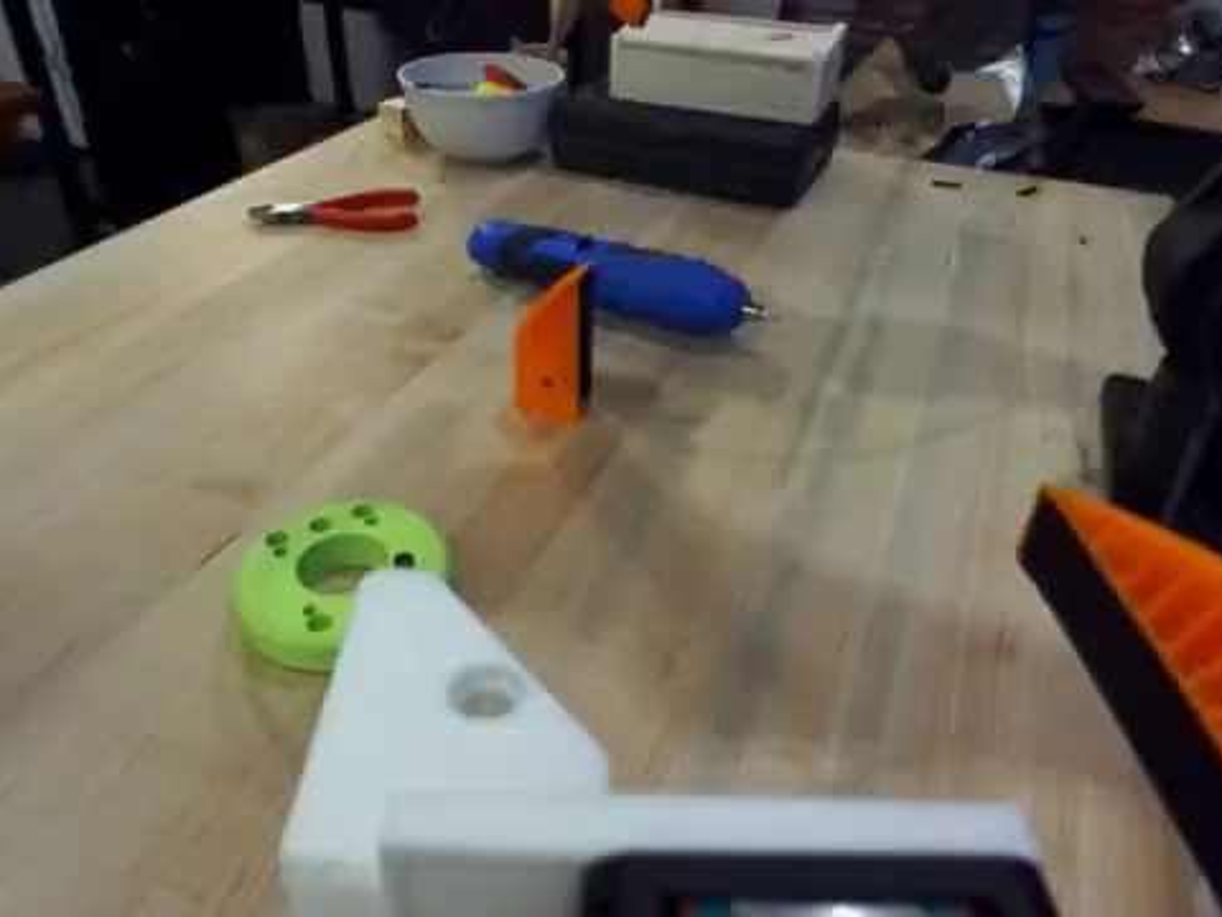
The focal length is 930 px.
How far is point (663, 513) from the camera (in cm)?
45.4
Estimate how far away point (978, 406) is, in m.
0.54
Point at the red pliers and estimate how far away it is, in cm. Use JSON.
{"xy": [372, 212], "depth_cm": 74.9}
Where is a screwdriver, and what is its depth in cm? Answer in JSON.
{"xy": [668, 291], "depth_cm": 58.2}
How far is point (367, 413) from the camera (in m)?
0.52
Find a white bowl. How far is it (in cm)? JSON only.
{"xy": [487, 128], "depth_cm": 82.1}
